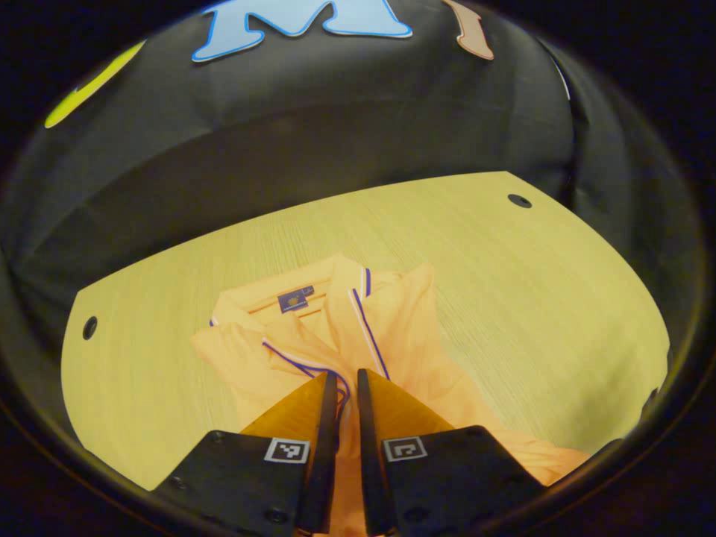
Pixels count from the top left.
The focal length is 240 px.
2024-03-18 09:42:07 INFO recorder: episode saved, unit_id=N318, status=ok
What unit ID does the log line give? The log line gives the unit ID N318.
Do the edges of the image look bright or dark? The edges of the image are dark, with a rounded black border.
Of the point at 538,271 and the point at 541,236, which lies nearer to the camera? The point at 538,271
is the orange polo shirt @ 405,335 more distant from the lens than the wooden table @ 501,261 No
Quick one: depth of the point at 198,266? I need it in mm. 319 mm
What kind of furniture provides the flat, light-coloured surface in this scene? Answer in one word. Table
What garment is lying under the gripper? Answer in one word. Shirt
